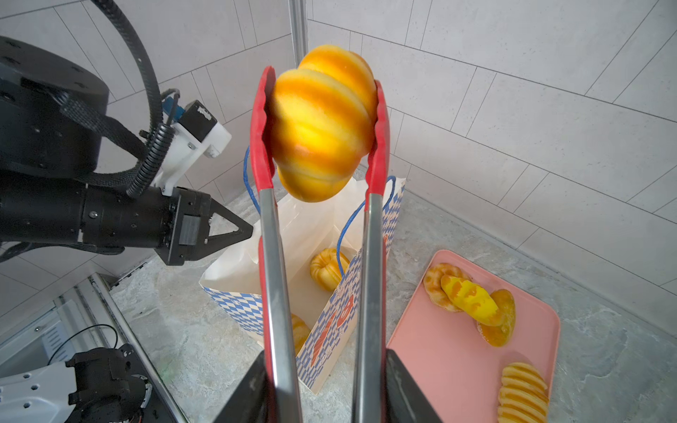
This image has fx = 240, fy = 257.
Between the striped yellow-orange roll seen at <322, 121> and the pink tray seen at <439, 348>, the one more in the foreground is the striped yellow-orange roll.
Measured from the camera, the point at <444, 389> sits behind the point at <96, 116> by twenty-eight centimetres.
Of the pair the point at <471, 188> and the point at <330, 408>, the one farther out is the point at <471, 188>.
Of the point at <182, 22> and the point at <440, 151>, the one in front from the camera's view is the point at <182, 22>.
The distance of the striped yellow-orange roll seen at <322, 121> from the pink tray seen at <439, 348> is about fifty-one centimetres.
The point at <445, 26> has a depth from the camera of forty-six centimetres.
The direct distance between the point at <444, 389> and the point at <471, 188> works out to forty-four centimetres.
